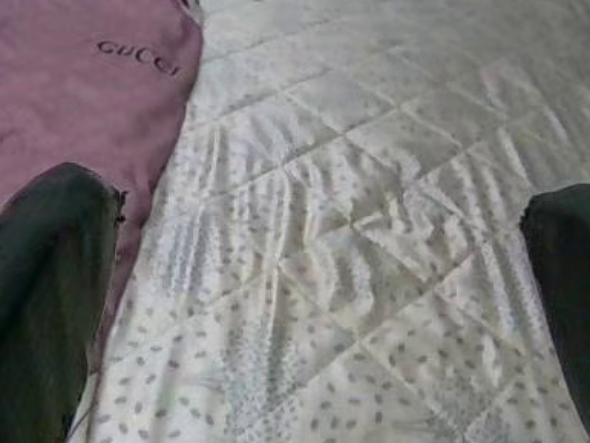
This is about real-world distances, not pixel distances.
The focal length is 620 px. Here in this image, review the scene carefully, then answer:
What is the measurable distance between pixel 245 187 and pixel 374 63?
302mm

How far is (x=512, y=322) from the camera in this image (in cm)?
54.4

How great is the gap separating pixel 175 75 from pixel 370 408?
0.415 meters

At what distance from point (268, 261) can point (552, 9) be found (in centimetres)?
74.2

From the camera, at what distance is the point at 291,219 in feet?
1.925

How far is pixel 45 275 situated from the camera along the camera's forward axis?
0.070 meters

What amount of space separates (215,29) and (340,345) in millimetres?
481

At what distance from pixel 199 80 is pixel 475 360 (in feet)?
1.402

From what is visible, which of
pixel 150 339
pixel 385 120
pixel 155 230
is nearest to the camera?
pixel 150 339

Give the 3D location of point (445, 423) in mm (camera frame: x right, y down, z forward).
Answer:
(109, 146, 470)

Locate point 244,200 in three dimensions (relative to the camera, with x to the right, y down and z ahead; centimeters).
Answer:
(-4.8, -2.1, 59.6)

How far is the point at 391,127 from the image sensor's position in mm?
711

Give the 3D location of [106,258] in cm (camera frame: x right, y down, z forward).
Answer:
(-2.9, 0.6, 9.5)

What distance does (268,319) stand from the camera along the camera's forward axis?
1.664 ft

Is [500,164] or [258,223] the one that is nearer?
[258,223]

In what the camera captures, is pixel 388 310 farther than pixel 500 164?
No

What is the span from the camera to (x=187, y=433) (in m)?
0.435

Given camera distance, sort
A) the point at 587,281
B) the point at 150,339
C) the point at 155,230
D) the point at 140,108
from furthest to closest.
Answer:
the point at 140,108 → the point at 155,230 → the point at 150,339 → the point at 587,281

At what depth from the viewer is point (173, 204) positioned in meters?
0.577

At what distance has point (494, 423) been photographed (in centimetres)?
47.6

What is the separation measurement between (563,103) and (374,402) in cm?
52.5

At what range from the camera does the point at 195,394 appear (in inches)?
17.90

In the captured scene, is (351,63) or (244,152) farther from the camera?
(351,63)
